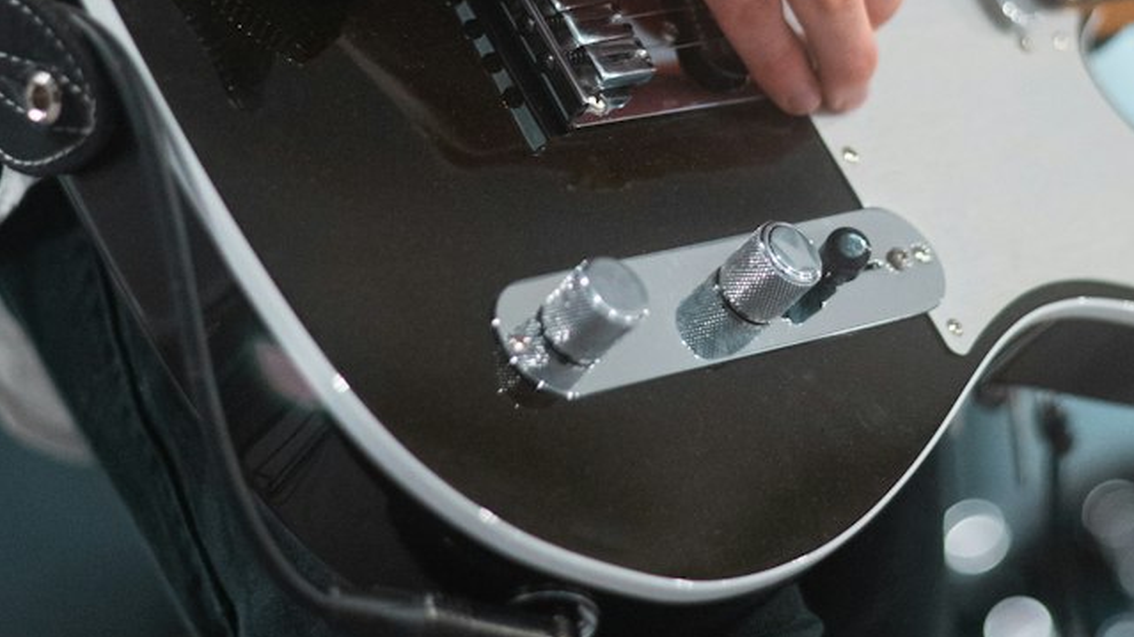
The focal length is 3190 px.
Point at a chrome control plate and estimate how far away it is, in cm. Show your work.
Pixel: (691, 270)
Edges: (499, 339), (943, 265)
Span in the image = sqrt((943 - 499)^2 + (339 - 265)^2) = 450 px
Real span ≈ 13.2 cm
Distance from the camera = focal length * real span / span in the image = 3190 * 13.2 / 450 = 93.6 cm
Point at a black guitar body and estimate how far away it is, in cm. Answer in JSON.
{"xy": [503, 188], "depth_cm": 92.0}
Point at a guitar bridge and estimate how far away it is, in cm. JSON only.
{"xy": [568, 11], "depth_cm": 96.6}
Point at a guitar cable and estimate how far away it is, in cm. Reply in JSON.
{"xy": [334, 604], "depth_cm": 81.8}
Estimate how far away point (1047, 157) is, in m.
1.074
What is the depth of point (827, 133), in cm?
101.1
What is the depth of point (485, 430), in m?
0.863
